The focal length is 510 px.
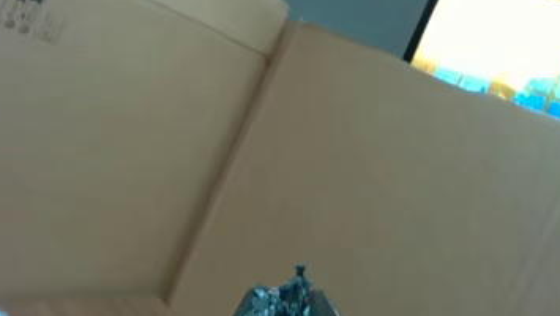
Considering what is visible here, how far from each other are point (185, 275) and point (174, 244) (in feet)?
0.302

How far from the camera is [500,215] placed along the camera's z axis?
0.798m

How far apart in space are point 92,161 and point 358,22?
2602 mm

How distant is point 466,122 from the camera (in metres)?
0.863

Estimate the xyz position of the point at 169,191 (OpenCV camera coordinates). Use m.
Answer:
(-0.265, 0.080, 1.255)

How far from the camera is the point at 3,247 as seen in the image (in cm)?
103.3

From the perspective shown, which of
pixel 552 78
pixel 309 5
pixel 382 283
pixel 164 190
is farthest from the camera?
pixel 309 5

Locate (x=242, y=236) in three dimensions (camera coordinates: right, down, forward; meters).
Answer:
(-0.084, 0.175, 1.179)

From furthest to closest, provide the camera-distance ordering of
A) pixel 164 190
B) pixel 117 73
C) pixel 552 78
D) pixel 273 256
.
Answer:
pixel 552 78, pixel 164 190, pixel 273 256, pixel 117 73

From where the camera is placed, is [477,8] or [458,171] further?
[477,8]

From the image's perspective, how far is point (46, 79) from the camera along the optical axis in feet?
3.091

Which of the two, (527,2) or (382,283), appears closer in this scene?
(382,283)

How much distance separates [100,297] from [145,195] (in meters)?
0.260

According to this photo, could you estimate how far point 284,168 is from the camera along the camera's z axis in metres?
1.132

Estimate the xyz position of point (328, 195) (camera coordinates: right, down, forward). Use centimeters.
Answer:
(9.9, 7.3, 103.6)

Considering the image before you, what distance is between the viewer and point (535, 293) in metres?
0.745

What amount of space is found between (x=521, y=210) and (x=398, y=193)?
0.715ft

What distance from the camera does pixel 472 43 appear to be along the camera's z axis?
3.023 meters

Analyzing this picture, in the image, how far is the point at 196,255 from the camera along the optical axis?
127.5 cm

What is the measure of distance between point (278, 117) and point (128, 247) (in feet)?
1.547

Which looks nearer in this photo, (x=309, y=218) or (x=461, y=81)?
(x=309, y=218)

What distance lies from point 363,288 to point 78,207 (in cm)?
61.6

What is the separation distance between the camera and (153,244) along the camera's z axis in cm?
128.6
